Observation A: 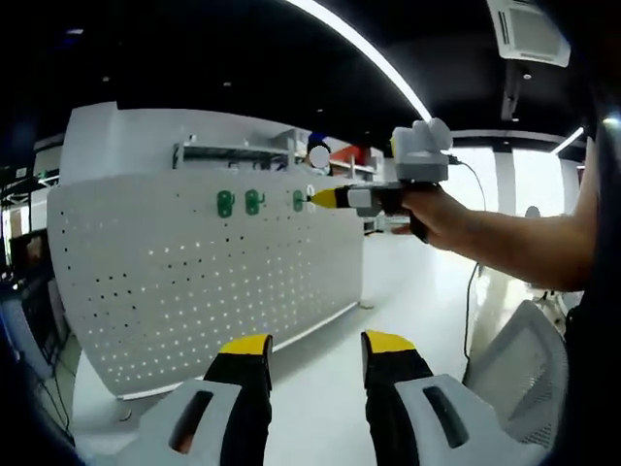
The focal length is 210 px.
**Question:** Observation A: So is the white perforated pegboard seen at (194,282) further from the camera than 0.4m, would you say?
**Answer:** nope

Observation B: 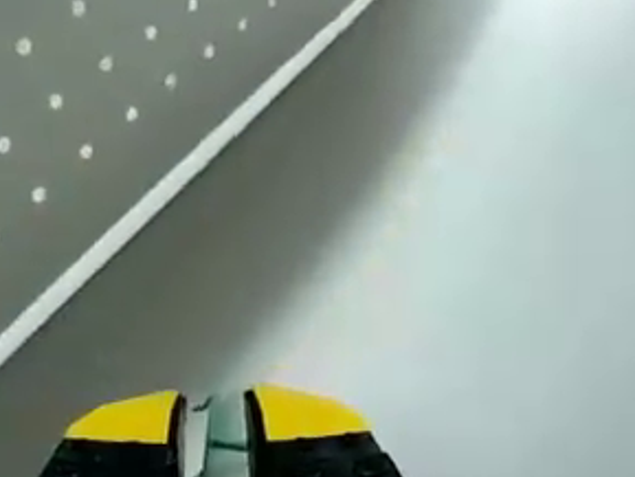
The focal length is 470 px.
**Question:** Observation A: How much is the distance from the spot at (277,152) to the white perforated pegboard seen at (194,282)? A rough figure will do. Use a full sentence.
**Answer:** As the crow flies, the spot at (277,152) to the white perforated pegboard seen at (194,282) is 2.7m.

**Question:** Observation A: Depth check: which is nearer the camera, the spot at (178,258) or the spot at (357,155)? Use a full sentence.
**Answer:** Out of the spot at (178,258) and the spot at (357,155), closest to the camera is the spot at (178,258).

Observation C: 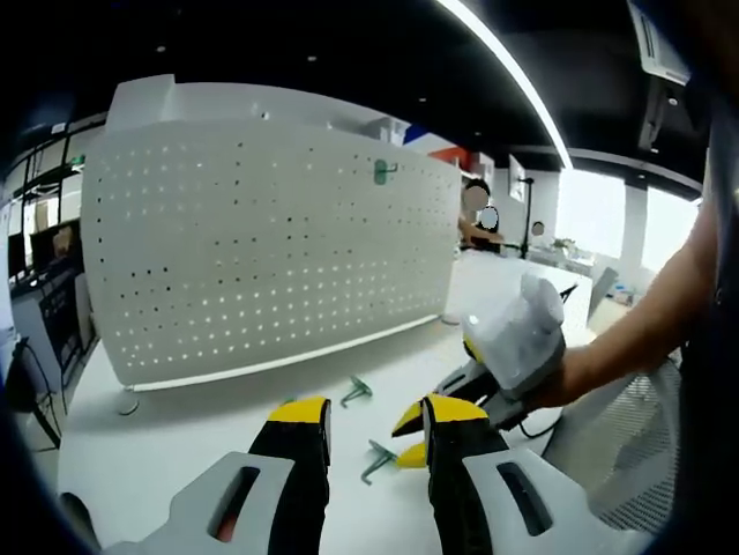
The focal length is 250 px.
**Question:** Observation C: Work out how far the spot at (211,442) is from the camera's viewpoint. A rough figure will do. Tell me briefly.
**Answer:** The spot at (211,442) is at a depth of 0.2m.

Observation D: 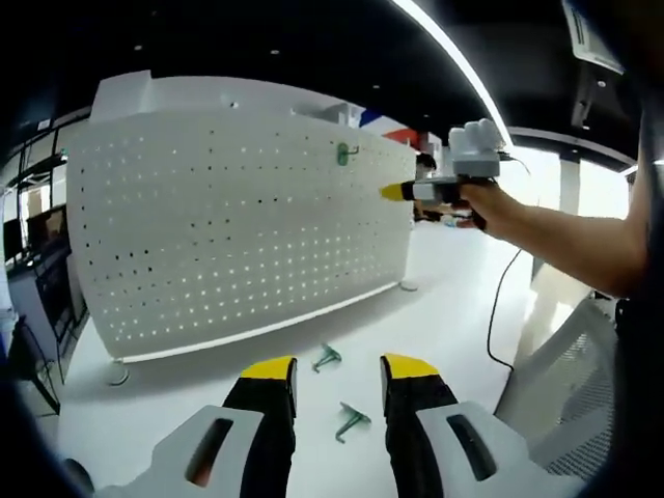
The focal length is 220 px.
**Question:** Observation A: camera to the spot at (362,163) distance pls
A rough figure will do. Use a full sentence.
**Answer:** The spot at (362,163) has a depth from the camera of 4.6m.

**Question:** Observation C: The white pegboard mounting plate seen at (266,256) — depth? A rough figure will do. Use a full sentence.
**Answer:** The depth of the white pegboard mounting plate seen at (266,256) is 0.3m.

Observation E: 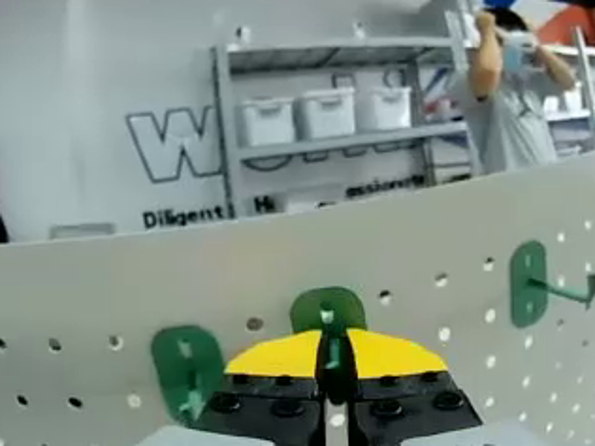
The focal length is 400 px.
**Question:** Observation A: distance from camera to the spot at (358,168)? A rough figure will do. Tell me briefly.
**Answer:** The scene depth at the spot at (358,168) is 3.9m.

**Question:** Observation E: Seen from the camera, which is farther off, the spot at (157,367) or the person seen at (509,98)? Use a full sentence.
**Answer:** Of the spot at (157,367) and the person seen at (509,98), the more remote from the camera is the person seen at (509,98).

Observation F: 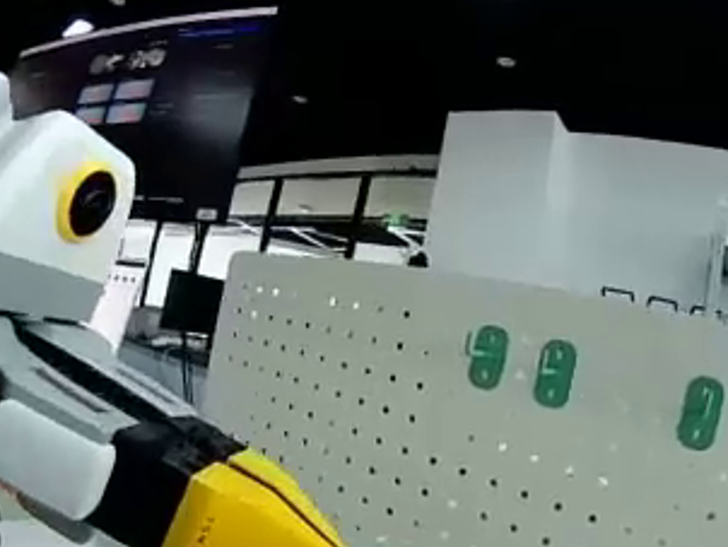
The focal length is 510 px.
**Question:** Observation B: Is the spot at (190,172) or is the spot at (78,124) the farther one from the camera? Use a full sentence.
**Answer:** Checking the spot at (190,172) against the spot at (78,124), the farther from the camera turns out to be the spot at (190,172).

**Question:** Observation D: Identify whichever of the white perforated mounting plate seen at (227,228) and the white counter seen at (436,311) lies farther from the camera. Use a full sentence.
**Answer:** Of the white perforated mounting plate seen at (227,228) and the white counter seen at (436,311), the camera is farther from the white counter.

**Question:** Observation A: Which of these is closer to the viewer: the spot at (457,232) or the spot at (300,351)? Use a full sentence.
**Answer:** Between the spot at (457,232) and the spot at (300,351), the one closer to the camera is the spot at (457,232).

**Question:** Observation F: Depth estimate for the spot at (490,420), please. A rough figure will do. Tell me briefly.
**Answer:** The spot at (490,420) sits 0.3m from the camera.

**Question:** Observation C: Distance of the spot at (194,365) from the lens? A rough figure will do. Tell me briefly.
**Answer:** Measured from the camera, the spot at (194,365) is 0.3m away.

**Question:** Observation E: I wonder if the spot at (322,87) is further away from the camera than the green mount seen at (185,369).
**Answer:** yep

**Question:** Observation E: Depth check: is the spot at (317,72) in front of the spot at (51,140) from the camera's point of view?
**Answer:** nope

